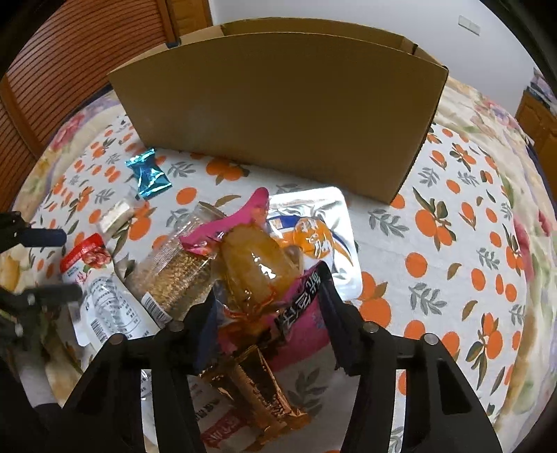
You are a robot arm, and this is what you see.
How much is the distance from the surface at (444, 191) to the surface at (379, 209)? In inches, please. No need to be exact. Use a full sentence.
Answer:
The Euclidean distance from the surface at (444, 191) to the surface at (379, 209) measures 4 in.
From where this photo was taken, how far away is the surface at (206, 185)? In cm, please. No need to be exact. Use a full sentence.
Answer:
From where the picture was taken, the surface at (206, 185) is about 19 cm away.
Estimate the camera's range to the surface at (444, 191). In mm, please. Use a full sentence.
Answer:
From the lens, the surface at (444, 191) is about 171 mm away.
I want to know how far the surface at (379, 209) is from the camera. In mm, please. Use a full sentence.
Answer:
The z-distance from the camera to the surface at (379, 209) is 164 mm.
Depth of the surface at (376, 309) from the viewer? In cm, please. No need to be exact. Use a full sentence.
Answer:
The camera sees the surface at (376, 309) at a depth of 12 cm.
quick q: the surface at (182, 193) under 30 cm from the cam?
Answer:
yes
